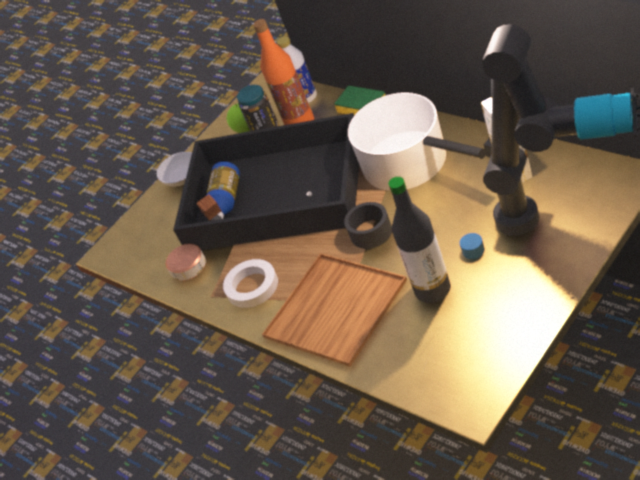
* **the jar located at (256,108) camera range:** 2.57m
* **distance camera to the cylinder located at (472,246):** 2.18m
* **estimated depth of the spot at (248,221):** 2.38m
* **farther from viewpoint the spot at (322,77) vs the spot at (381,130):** the spot at (322,77)
